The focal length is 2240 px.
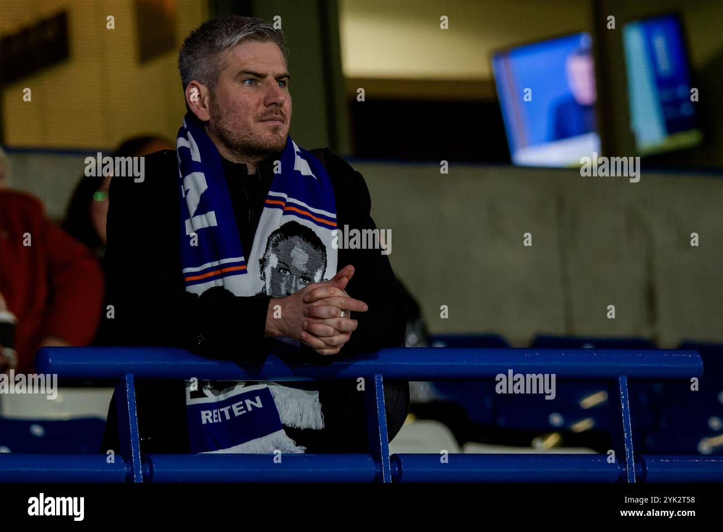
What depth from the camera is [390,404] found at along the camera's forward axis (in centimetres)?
466

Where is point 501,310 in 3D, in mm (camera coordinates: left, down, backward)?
(-916, 292, -14586)

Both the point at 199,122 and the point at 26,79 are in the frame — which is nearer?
the point at 199,122

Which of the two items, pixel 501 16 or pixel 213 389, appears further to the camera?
pixel 501 16

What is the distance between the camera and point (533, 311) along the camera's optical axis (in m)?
14.7

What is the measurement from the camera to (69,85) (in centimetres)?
1348

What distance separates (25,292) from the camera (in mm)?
9187

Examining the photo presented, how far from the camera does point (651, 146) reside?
16.4m

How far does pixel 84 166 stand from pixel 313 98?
202 cm

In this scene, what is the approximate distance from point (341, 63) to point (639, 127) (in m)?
2.63

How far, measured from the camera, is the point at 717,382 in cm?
1328

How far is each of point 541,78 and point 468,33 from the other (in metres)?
0.62

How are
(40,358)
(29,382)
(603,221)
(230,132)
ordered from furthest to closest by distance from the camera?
(603,221)
(29,382)
(230,132)
(40,358)

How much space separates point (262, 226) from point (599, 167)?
1086cm

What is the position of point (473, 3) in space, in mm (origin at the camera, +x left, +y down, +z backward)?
(-795, -1869, -15937)

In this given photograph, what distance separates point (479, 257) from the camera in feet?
48.2

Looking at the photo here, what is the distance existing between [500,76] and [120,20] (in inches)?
134

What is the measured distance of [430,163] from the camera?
48.3 ft

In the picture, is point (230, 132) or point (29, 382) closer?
point (230, 132)

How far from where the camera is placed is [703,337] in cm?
1520

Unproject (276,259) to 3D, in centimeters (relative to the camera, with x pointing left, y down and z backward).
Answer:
(18, -1, -479)

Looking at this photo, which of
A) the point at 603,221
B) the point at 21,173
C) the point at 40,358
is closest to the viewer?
the point at 40,358

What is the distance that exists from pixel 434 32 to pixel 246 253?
11094mm
